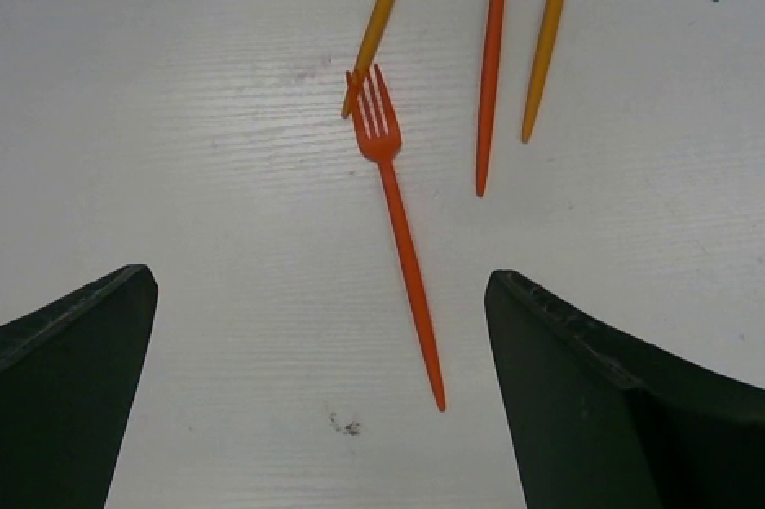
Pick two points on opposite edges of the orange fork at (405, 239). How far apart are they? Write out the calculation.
Physical size ≈ 15.5 cm
Endpoints: (363, 80), (441, 373)
Apparent size = sqrt((441 - 363)^2 + (373 - 80)^2) = 303 px
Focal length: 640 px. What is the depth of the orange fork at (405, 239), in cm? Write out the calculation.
Depth = focal length * physical size / apparent size = 640 * 15.5 / 303 = 32.7 cm
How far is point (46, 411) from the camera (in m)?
0.098
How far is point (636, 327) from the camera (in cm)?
31.0
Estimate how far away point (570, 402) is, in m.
0.097
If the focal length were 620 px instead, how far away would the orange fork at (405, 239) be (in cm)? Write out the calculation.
Depth = focal length * physical size / apparent size = 620 * 15.5 / 303 = 31.7 cm
